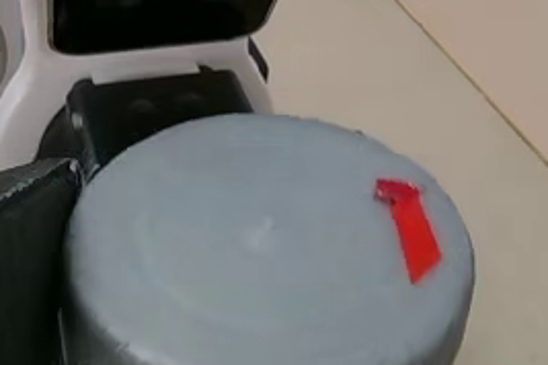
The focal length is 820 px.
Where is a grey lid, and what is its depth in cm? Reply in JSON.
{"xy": [261, 257], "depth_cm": 8.8}
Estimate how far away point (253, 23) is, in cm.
15.6
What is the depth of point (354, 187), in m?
0.10
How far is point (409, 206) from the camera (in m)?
0.10
